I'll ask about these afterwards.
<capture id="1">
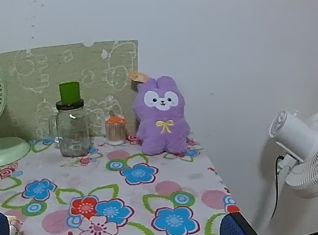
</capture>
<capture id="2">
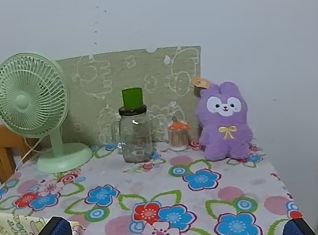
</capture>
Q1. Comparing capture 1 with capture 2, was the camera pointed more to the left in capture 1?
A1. No

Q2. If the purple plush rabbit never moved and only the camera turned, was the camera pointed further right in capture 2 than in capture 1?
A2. No

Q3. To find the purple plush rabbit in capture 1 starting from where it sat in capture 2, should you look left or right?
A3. Left

